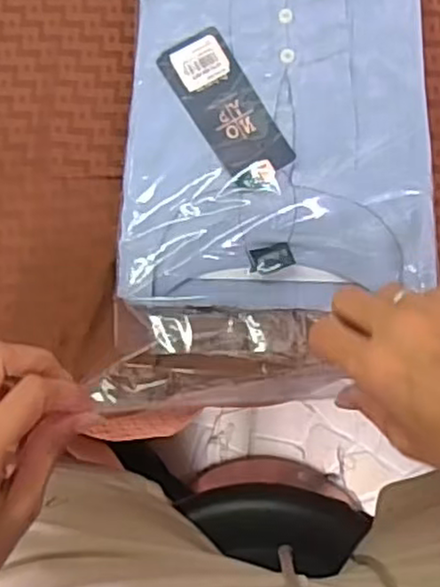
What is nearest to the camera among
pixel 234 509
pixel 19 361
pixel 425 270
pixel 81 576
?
pixel 19 361

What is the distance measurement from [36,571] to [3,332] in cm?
17.2

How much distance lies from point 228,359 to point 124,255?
98 mm

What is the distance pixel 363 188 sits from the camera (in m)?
0.453

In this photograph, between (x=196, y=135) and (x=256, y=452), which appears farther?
(x=256, y=452)

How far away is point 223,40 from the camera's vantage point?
47.6cm

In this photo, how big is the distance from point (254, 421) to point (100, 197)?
0.650m

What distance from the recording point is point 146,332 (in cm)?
44.2

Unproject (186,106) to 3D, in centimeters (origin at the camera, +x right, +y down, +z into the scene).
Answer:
(-2.3, -13.0, 47.1)

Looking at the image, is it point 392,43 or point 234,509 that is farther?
point 234,509

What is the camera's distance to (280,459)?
3.503 ft

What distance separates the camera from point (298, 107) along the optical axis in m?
0.465

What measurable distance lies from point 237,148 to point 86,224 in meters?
0.118

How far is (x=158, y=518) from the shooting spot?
58.3 cm

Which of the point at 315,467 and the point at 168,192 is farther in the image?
the point at 315,467

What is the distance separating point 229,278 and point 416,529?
0.890 feet

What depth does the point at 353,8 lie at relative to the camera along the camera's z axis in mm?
478

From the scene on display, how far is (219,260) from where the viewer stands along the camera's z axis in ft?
1.451

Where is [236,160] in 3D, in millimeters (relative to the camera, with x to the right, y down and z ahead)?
(11, -90, 458)

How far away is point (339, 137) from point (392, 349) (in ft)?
0.645

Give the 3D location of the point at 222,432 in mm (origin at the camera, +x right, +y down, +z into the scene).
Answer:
(4, 211, 1069)

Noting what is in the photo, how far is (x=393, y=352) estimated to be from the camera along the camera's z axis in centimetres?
31.5

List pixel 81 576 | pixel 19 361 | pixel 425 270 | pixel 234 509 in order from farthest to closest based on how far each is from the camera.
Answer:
1. pixel 234 509
2. pixel 81 576
3. pixel 425 270
4. pixel 19 361
